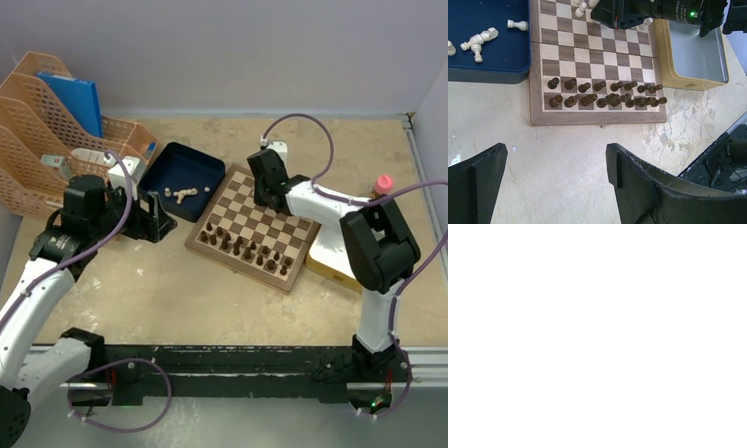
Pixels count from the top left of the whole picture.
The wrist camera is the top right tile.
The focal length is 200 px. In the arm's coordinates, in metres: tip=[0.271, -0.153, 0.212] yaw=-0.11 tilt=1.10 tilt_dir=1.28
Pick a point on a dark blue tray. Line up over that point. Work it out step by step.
Dark blue tray: at (457, 72)
Spot straight below the gripper: (522, 156)
Offset right in the image ~ -0.102 m
Offset up in the image ~ 0.110 m
Image right, in the arm's axes = (cos(yaw), sin(yaw)) = (cos(-0.11), sin(-0.11)) = (0.994, -0.110)
Image up, in the arm's axes = (-sin(yaw), cos(yaw)) = (0.110, 0.994)
Move = offset right * image right + offset up * image up = -0.102 * (0.994, -0.110) + 0.110 * (0.110, 0.994) = (-0.089, 0.121) m
New position = tip + move = (0.271, -0.153) + (-0.089, 0.121) = (0.182, -0.032) m
Length of the move = sqrt((-0.089)**2 + 0.121**2) = 0.150 m
Already lined up (within 0.02 m)? 0.150 >= 0.02, so no
